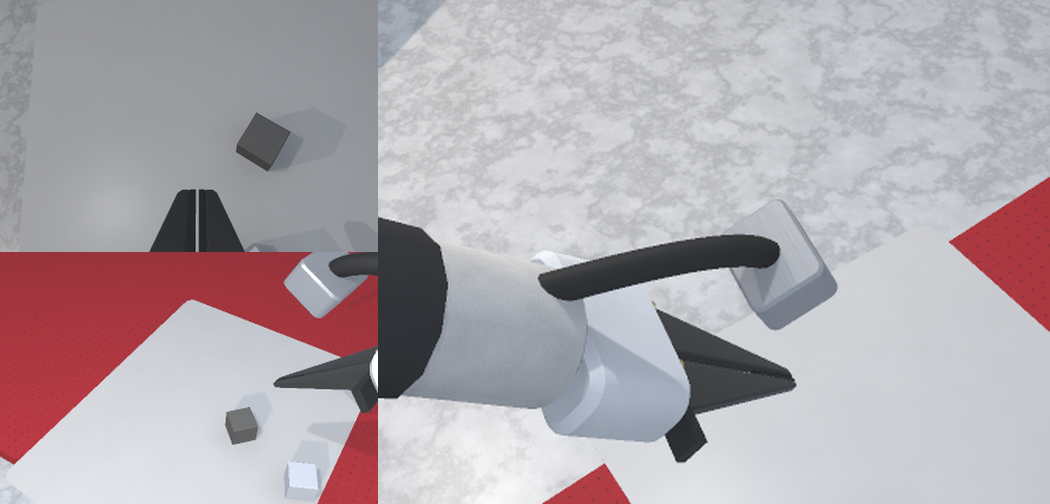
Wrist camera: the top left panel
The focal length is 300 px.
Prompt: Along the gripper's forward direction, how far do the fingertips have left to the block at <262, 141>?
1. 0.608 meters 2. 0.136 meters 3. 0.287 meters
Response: 2.

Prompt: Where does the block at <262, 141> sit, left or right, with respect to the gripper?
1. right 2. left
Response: 1.

